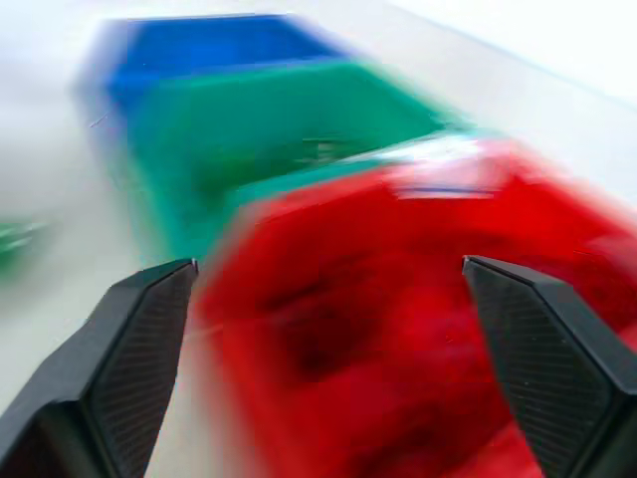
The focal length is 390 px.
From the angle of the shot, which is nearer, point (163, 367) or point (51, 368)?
point (51, 368)

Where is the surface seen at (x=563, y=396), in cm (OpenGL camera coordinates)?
(4.2, -2.7, -6.5)

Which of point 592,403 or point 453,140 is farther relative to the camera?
point 453,140

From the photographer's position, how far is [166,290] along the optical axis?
8.1 centimetres

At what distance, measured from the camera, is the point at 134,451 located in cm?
6.5

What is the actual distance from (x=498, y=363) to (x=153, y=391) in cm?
7.2

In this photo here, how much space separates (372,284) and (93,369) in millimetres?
141

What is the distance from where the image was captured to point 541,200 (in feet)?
0.593

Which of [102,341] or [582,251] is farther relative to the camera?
[582,251]

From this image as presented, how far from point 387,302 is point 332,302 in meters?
0.025

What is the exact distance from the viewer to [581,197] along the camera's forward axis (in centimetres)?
17.2

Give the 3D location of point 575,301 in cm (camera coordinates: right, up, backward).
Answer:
(4.8, -1.1, -7.0)

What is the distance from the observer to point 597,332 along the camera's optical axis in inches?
2.52

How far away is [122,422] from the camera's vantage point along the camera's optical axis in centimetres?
6.2

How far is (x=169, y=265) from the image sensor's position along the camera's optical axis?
0.089m

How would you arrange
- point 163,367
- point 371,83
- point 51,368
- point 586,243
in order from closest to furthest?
point 51,368, point 163,367, point 586,243, point 371,83

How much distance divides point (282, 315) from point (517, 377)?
0.363ft

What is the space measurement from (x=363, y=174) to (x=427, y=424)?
0.100 m

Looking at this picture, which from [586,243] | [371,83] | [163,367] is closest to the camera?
[163,367]

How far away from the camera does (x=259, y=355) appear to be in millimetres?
155

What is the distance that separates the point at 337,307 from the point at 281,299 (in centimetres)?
2.6

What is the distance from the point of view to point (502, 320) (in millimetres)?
85

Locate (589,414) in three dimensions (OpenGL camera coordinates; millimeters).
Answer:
(43, -27, -60)
